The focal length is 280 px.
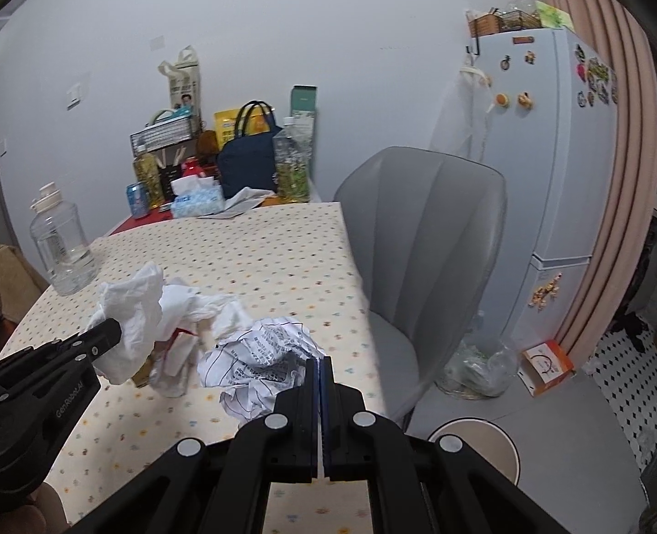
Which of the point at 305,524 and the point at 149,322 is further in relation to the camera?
the point at 149,322

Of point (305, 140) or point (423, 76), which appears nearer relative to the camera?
point (305, 140)

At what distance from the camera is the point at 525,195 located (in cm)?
82.8

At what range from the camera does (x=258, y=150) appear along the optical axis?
2.407ft

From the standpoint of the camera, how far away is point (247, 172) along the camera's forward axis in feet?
2.476

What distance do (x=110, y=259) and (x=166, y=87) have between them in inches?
30.63

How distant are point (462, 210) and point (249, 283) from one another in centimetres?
45.9

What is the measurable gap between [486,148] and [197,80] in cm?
119.1

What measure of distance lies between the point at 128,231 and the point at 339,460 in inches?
32.33

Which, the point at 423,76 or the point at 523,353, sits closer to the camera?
the point at 423,76

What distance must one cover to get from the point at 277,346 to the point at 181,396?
183 mm

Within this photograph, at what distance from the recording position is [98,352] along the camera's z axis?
0.126 metres

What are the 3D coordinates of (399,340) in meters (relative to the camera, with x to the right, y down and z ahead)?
(0.189, 0.190, 0.710)

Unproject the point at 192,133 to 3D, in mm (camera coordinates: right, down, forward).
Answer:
(-484, -499, 856)

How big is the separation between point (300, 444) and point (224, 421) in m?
0.194

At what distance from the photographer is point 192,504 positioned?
0.043 metres

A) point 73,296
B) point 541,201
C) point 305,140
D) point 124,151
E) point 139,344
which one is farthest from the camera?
point 124,151

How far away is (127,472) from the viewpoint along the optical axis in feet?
0.497

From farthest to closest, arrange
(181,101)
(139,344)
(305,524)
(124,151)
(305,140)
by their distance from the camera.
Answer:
1. (124,151)
2. (181,101)
3. (305,140)
4. (139,344)
5. (305,524)

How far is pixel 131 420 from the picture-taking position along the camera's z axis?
0.657ft

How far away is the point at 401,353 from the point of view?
66.9cm

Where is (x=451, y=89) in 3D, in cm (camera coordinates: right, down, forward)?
(54.5, -78.7, 97.1)

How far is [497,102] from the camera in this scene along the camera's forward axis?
0.819 meters
